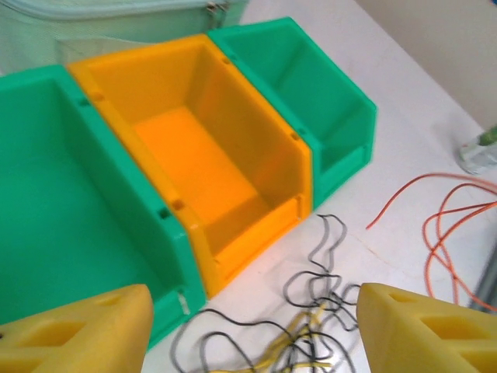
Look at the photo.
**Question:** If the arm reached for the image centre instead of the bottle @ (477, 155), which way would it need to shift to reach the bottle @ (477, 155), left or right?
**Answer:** Right

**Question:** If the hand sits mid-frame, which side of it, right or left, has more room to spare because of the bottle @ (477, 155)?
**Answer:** Left

